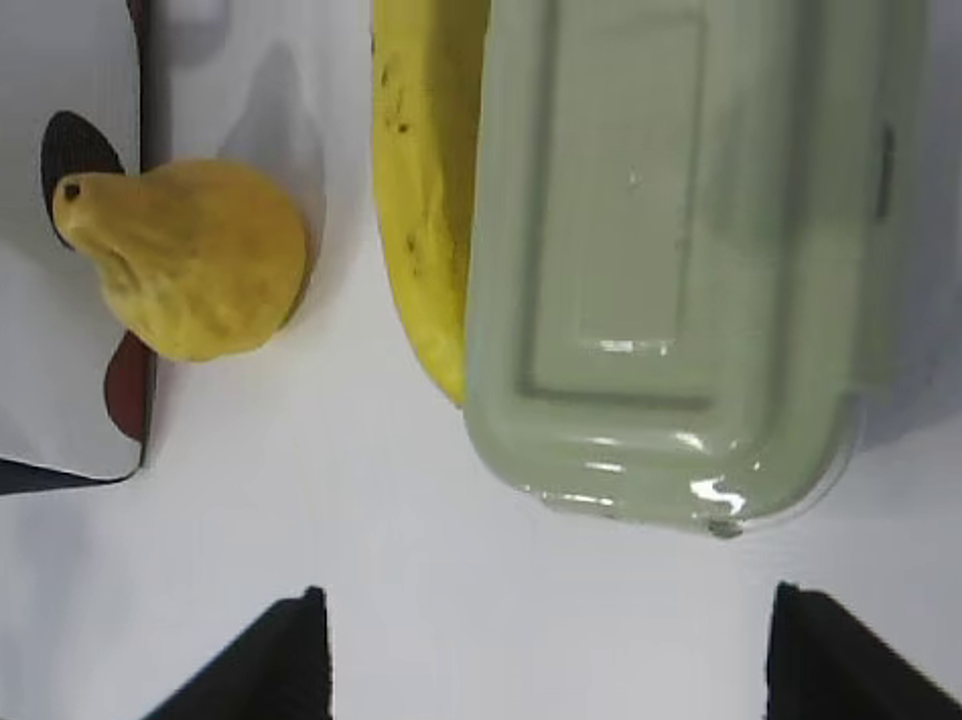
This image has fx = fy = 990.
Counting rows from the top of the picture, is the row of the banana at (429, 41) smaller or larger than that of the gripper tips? smaller
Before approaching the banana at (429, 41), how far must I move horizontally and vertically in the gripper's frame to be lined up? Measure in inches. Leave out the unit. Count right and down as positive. [-1.1, -2.4]
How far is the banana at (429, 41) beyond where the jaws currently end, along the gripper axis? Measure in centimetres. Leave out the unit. 22.1
